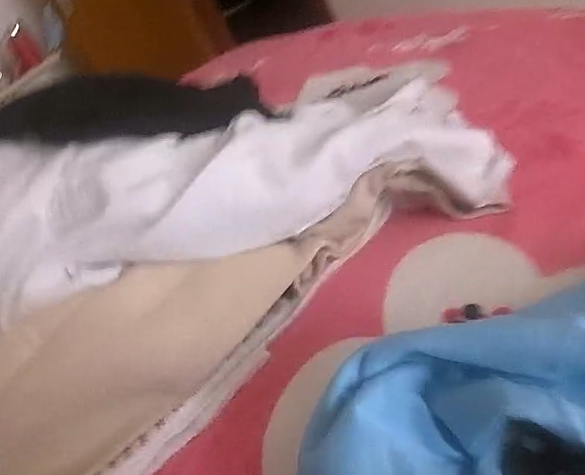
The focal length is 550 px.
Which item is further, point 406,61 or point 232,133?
point 406,61

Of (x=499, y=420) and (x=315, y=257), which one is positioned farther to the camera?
(x=315, y=257)

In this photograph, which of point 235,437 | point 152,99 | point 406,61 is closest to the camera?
point 235,437

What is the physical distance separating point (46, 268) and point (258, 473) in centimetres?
17.5

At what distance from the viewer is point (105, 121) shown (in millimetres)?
381

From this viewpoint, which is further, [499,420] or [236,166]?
[236,166]

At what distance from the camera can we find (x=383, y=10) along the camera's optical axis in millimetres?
1780

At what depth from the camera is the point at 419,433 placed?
207mm

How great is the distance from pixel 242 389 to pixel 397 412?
0.418 feet

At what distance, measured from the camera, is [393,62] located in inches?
26.51

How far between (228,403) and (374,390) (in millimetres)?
125

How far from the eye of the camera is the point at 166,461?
0.292 meters

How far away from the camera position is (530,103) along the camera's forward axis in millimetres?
459

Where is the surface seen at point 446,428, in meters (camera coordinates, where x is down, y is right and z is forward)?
(0.075, 0.062, 0.209)

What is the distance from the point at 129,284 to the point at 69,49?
1.845 m

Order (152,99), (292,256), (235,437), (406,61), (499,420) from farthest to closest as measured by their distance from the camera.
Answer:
1. (406,61)
2. (152,99)
3. (292,256)
4. (235,437)
5. (499,420)

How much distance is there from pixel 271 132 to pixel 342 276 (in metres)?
0.103

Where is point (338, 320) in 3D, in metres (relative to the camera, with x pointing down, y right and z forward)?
(0.048, 0.027, 0.325)

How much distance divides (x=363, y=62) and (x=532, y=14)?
0.797ft

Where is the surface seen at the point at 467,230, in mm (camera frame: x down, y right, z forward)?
(-7, 110, 345)

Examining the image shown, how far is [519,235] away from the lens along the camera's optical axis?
32.4cm

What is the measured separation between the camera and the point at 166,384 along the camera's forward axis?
30.0 cm

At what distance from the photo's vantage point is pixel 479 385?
201 mm
